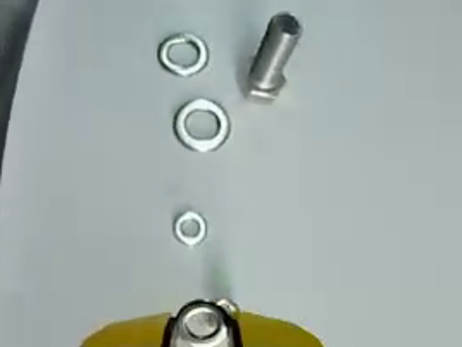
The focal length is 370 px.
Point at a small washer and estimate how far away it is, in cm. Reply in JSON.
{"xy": [178, 40], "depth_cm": 25.7}
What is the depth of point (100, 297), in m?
0.196
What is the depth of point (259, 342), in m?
0.083
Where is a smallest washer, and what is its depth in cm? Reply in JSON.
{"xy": [192, 221], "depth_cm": 21.4}
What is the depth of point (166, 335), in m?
0.090
